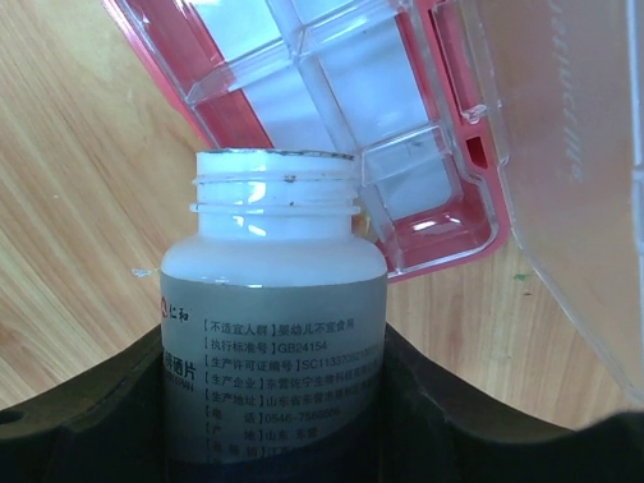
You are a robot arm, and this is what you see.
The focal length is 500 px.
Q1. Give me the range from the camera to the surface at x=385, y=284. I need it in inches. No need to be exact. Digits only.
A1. 4

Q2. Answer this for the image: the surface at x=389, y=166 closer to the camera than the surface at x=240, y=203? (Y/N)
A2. N

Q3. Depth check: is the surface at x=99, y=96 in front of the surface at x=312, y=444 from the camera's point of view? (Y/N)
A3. N

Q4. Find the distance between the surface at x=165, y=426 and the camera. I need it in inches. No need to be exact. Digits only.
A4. 4

